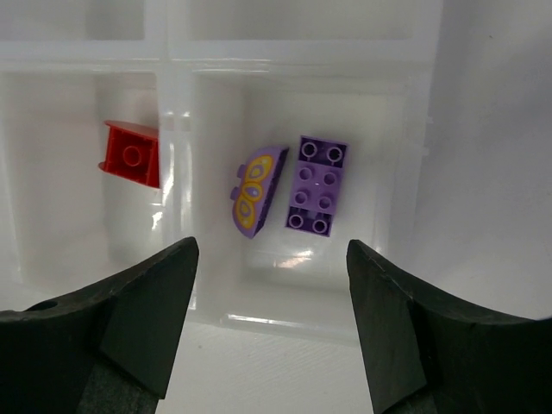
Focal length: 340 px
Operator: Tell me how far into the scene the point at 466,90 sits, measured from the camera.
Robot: 20.8 centimeters.
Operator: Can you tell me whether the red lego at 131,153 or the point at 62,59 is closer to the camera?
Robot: The point at 62,59.
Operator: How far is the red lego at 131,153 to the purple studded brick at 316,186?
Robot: 12.2 centimeters.
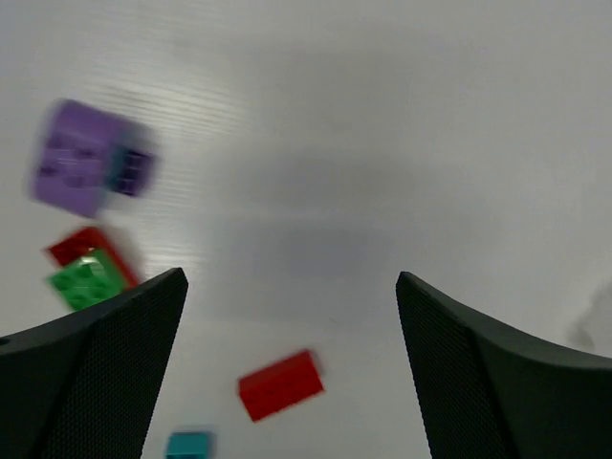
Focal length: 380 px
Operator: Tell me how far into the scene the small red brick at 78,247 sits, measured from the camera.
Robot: 24.1 centimeters.
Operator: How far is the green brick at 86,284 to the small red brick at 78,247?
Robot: 2.5 centimeters.
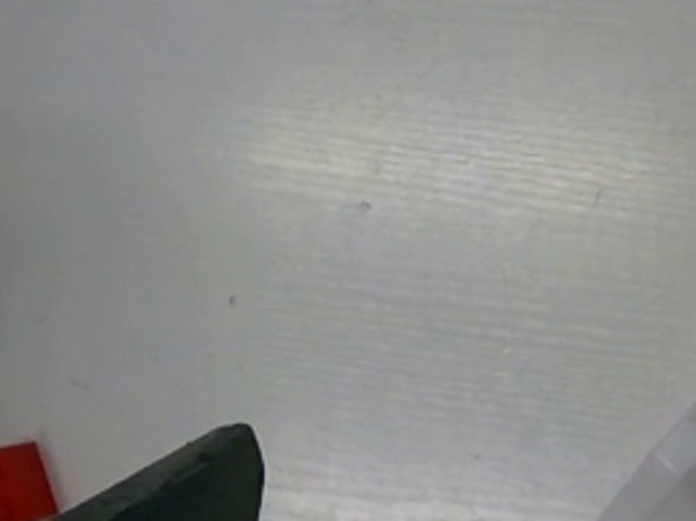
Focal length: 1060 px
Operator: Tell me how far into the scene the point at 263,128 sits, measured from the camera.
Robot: 39.7 centimeters.
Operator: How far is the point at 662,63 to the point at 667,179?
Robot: 3.7 centimeters.
